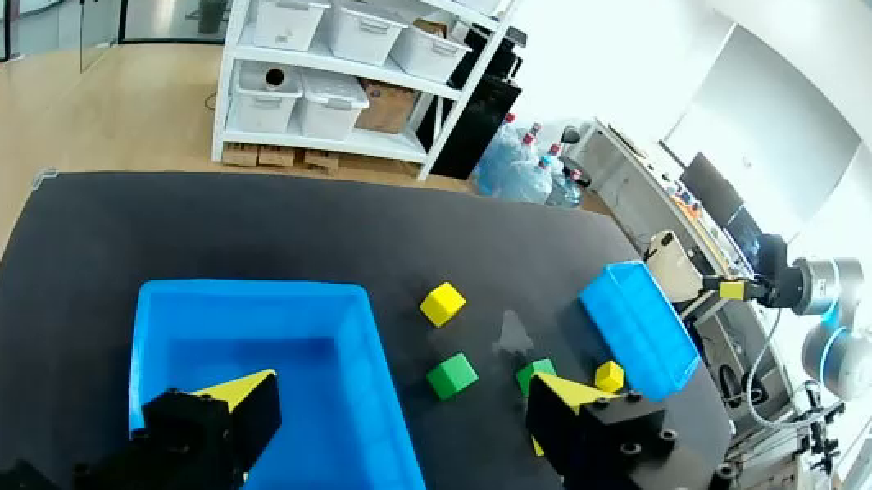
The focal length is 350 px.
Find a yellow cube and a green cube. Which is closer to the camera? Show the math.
Yellow cube: at (443, 302), depth ≈ 34.8 cm
Green cube: at (454, 374), depth ≈ 29.4 cm
Compare the depths: 29.4 < 34.8
Closer to the camera: green cube
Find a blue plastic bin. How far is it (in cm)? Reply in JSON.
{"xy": [628, 308], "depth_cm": 41.9}
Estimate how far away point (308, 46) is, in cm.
117.4
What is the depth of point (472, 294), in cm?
41.2
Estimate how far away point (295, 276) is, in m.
0.33
